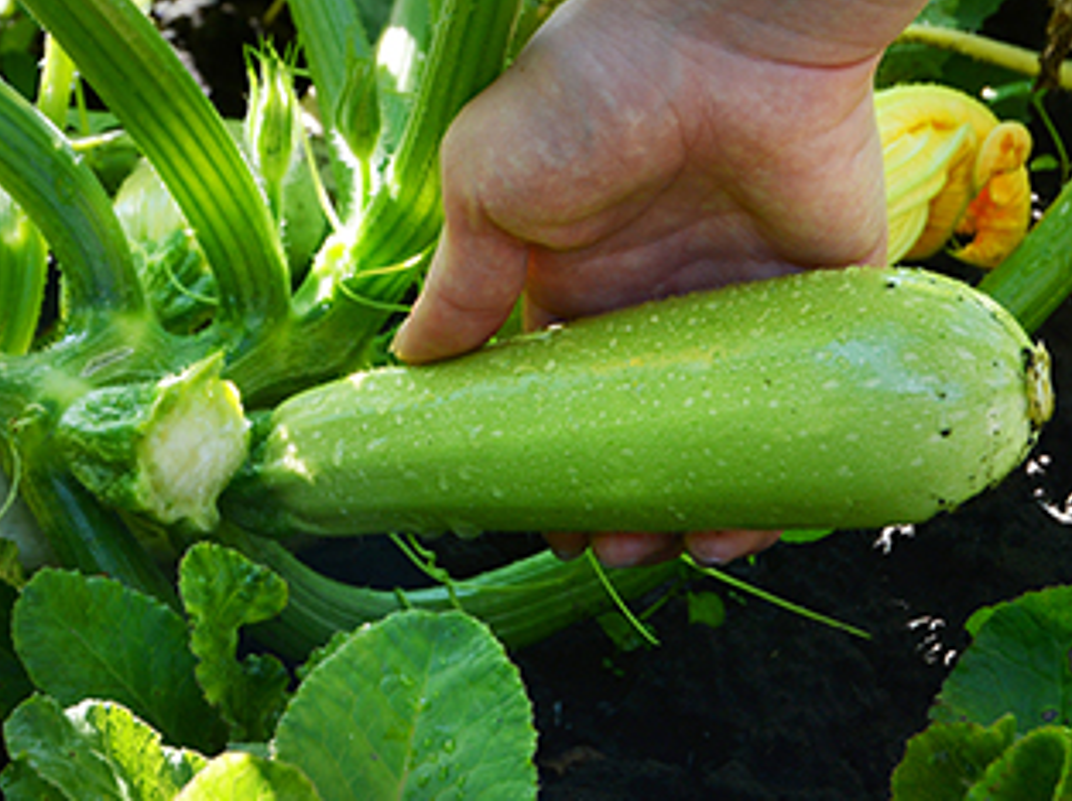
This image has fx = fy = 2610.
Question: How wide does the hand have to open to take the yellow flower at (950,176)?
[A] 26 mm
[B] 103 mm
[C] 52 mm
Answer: C

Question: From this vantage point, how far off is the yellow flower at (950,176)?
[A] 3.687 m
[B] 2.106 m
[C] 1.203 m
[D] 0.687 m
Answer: D

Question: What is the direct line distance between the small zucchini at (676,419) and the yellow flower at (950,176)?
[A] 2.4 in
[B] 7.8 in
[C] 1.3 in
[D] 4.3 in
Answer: B

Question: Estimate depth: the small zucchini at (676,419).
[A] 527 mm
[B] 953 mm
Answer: A

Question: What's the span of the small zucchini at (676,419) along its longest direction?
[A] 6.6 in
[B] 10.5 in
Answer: A

